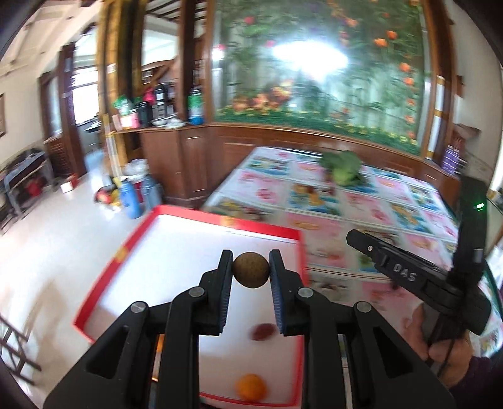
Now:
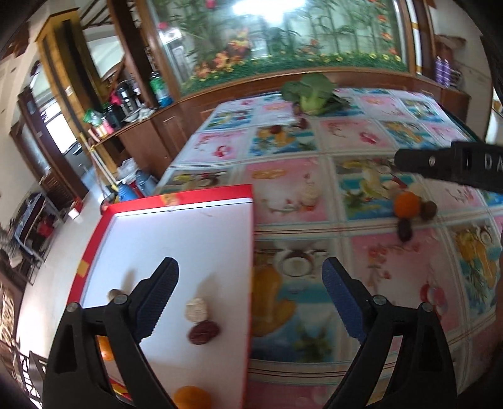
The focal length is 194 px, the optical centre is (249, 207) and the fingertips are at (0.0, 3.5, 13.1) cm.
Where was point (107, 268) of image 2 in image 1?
[149, 261]
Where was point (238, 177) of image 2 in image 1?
[280, 221]
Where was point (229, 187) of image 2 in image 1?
[280, 228]
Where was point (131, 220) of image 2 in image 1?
[179, 226]
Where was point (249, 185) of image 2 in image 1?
[297, 231]
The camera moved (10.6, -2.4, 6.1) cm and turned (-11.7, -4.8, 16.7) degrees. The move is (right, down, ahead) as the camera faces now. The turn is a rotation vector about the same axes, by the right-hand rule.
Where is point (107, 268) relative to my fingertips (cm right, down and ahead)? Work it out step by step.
Same point in image 1: (149, 261)
Lens distortion: too large to triangulate
Depth by eye ≈ 21.8 cm
Right of the camera ≈ -20.9 cm
Down from the camera ≈ 9.0 cm
From the fingertips = (right, down, depth) - fingertips = (-20.9, 9.0, 21.8) - (0.0, 3.5, 13.1) = (-20.9, 5.5, 8.7) cm
Is that point where the fingertips would close? no
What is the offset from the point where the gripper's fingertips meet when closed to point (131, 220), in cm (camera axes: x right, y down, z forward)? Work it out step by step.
Same point in image 1: (179, 226)
Lens distortion: too large to triangulate
Depth by eye ≈ 27.8 cm
Right of the camera ≈ -19.6 cm
Down from the camera ≈ 2.1 cm
From the fingertips = (right, down, depth) - fingertips = (-19.6, 2.1, 27.8) - (0.0, 3.5, 13.1) = (-19.6, -1.4, 14.7) cm
Is that point where the fingertips would close? no
